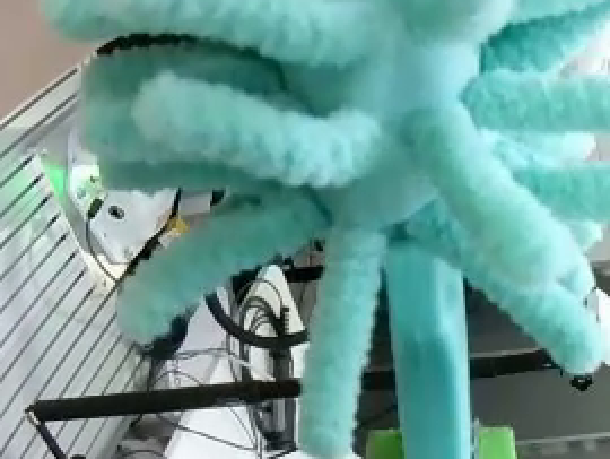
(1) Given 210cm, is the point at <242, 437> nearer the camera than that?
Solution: Yes
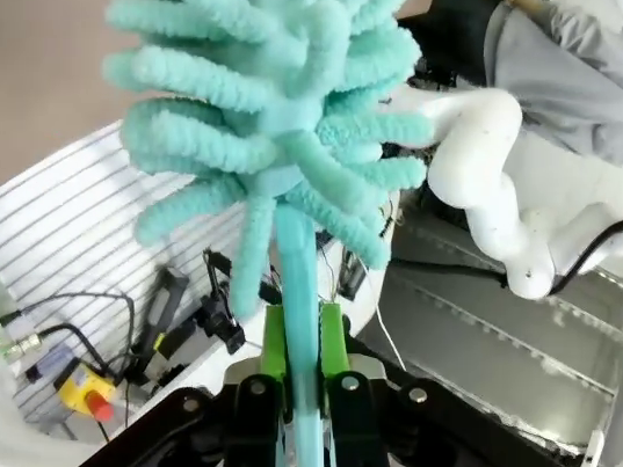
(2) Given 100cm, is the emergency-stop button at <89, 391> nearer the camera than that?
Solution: Yes
